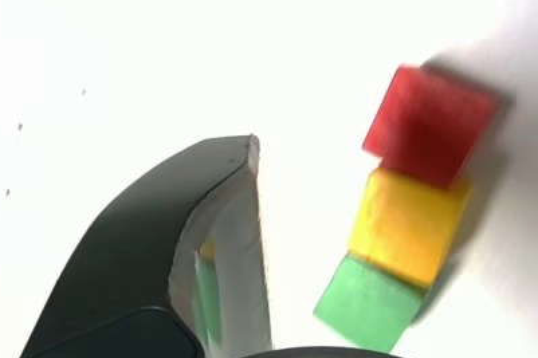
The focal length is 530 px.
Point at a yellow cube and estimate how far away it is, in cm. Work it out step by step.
Pixel: (407, 223)
Edge pixels: (360, 205), (453, 236)
Apparent size = √((453 - 360)² + (236 - 205)²) = 98 px
Real size ≈ 4.0 cm
Depth = focal length × real size / apparent size = 530 × 4.0 / 98 = 21.6 cm
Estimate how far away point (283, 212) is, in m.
0.296
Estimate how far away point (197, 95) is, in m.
0.308
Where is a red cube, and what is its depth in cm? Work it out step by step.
Pixel: (427, 128)
Edge pixels: (407, 174), (451, 80)
Apparent size = √((451 - 407)² + (174 - 80)²) = 104 px
Real size ≈ 4.1 cm
Depth = focal length × real size / apparent size = 530 × 4.1 / 104 = 20.9 cm
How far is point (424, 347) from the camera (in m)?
0.271
